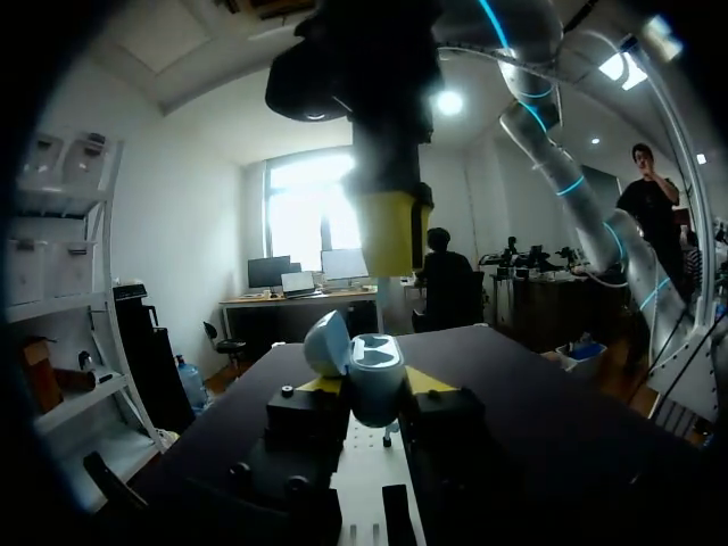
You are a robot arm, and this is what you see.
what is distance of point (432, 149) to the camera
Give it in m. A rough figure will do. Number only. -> 2.76
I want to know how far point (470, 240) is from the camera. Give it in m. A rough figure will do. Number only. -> 2.85
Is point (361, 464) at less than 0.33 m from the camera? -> yes
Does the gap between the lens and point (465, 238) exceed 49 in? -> yes
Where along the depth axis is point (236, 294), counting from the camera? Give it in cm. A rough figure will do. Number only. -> 252
